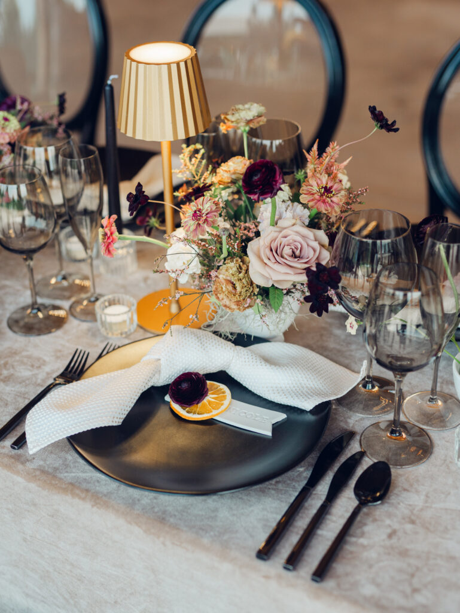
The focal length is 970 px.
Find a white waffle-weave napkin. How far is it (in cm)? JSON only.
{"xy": [175, 360], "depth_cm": 111.7}
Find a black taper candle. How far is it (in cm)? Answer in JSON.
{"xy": [111, 154], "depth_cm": 132.0}
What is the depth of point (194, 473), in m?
1.003
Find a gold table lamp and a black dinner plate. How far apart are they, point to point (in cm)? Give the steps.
Gold table lamp: pixel (164, 120), depth ≈ 117.7 cm
Black dinner plate: pixel (194, 443), depth ≈ 104.2 cm
Difference across the image ≈ 37.4 cm
Depth difference = 117.7 - 104.2 = 13.5 cm
Straight-line distance = √(difference across the image² + depth difference²) = √(37.4² + 13.5²) = 39.8 cm
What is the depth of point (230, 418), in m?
1.071
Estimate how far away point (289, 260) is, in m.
1.054
